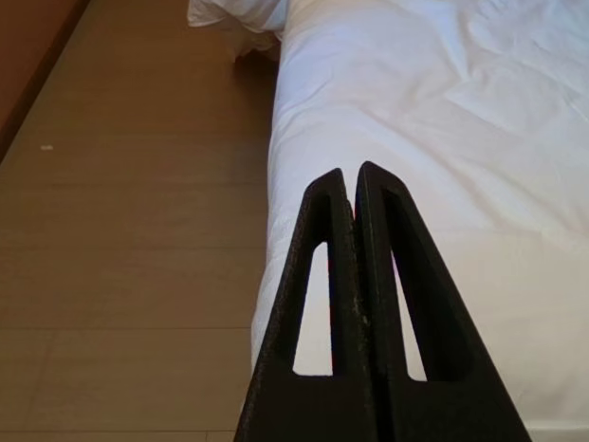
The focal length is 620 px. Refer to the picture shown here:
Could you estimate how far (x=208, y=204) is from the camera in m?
1.367

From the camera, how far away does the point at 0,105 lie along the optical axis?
1.512 metres

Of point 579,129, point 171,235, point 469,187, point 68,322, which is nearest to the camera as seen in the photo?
point 469,187

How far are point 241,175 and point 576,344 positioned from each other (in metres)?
1.073

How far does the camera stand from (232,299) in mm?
1185

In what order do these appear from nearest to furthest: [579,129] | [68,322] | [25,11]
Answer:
1. [579,129]
2. [68,322]
3. [25,11]

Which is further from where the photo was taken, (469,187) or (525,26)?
(525,26)

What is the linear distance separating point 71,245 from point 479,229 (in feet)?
3.330

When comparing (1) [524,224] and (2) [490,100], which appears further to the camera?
(2) [490,100]

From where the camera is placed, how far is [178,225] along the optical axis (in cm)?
132.7

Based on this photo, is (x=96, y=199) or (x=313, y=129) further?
(x=96, y=199)

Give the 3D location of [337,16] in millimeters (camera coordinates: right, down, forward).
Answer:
(53, -255, 765)

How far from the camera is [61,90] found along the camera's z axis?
1.698 meters

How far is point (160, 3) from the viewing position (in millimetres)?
2049

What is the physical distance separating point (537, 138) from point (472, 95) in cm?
8.4

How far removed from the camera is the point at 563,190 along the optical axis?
520 mm

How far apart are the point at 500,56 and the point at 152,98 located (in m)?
1.172

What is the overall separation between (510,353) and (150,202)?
107.0 cm

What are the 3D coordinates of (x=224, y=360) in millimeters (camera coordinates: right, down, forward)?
(-125, 247, 1092)

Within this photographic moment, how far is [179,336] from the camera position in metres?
1.128

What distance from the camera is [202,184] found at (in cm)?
141.3

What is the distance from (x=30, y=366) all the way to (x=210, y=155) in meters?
0.634

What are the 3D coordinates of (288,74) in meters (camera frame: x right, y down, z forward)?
(-0.007, -0.173, 0.724)
